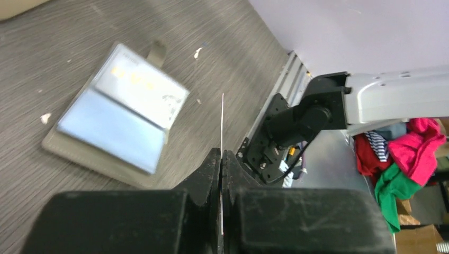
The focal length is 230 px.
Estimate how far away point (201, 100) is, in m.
0.342
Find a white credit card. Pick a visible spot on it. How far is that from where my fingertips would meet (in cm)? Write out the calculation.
Where the fingertips would meet: at (220, 155), depth: about 14.9 cm
White credit card: at (133, 82), depth: about 25.1 cm
Ahead = object depth - fingertip depth = 25.1 - 14.9 = 10.2 cm
Right of the fingertips: about -9.8 cm
Down from the fingertips: about -6.9 cm
Distance = sqrt(ahead^2 + right^2 + down^2) = sqrt(10.2^2 + (-9.8)^2 + (-6.9)^2) = 15.7 cm
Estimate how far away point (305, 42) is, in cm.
59.8
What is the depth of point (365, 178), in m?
0.674
